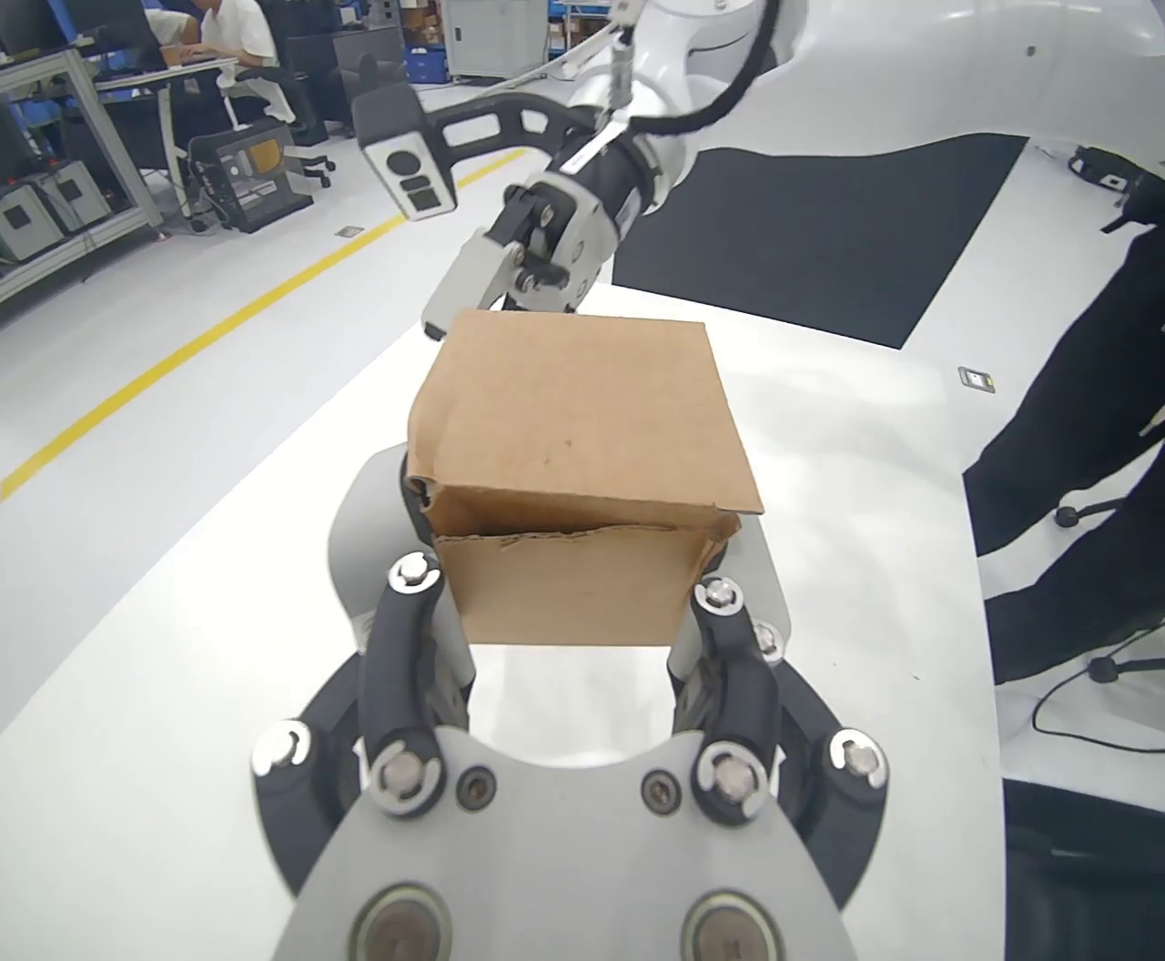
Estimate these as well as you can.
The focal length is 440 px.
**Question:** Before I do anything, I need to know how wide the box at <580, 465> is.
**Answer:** 0.079 m

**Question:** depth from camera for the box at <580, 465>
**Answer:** 0.102 m

